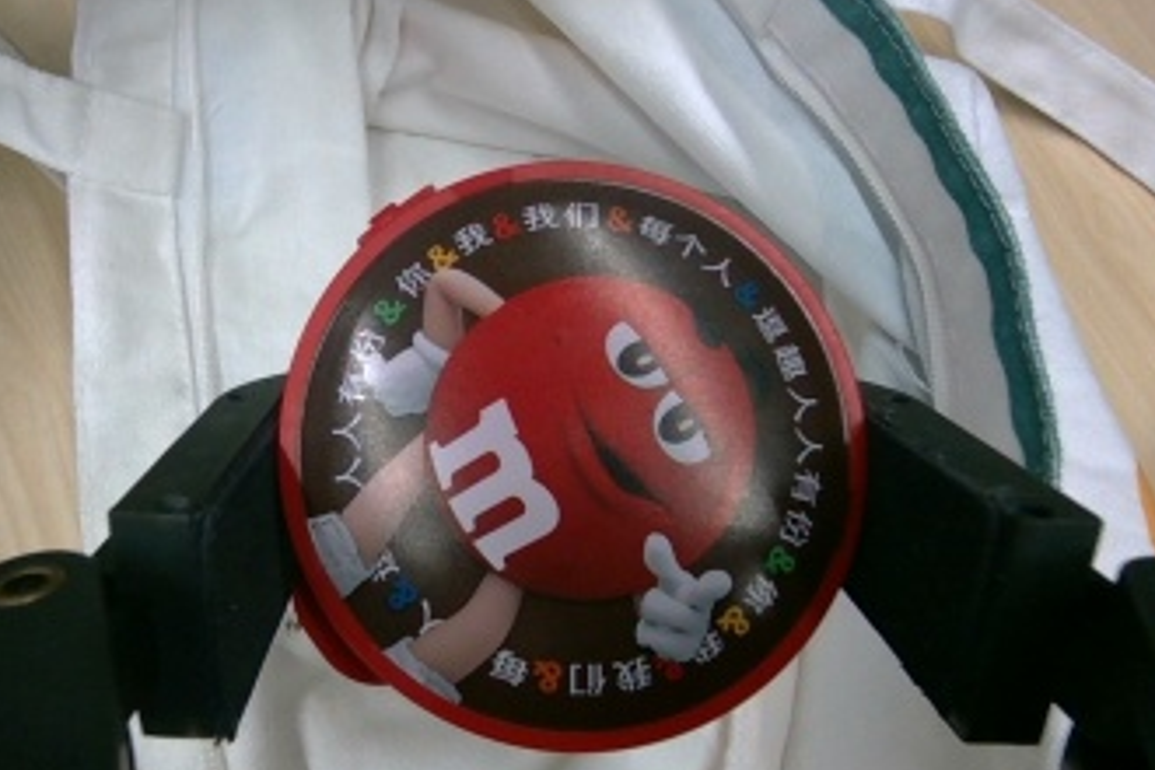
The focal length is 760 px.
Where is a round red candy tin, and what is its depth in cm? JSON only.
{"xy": [568, 435], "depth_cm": 7.8}
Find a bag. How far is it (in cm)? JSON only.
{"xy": [295, 85], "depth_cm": 22.1}
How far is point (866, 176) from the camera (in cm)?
18.4
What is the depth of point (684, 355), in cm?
7.8
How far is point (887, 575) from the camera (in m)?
0.082
